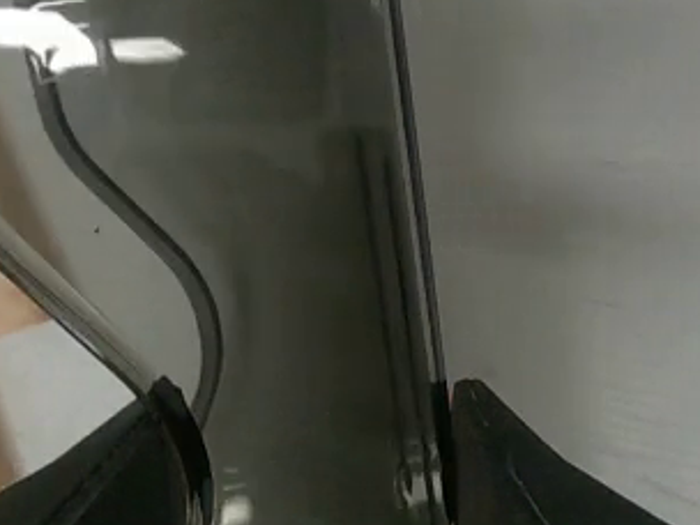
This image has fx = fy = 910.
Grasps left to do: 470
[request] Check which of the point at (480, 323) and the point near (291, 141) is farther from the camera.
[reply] point at (480, 323)
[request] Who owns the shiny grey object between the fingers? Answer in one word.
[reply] Unknown
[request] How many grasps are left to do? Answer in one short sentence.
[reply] There are 470 grasps left to do.
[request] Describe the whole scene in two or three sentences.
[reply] Two dark gripper fingers come in from the bottom of the view, on either side of a shiny grey object with a curved left edge and a straight right edge. Bright reflections show near the top left. A plain pale grey surface fills the right side, and there are some tan patches at the far left.
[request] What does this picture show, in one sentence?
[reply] It shows a close-up of a glossy grey, see-through-looking object between two black gripper fingers, with a pale grey surface around it.
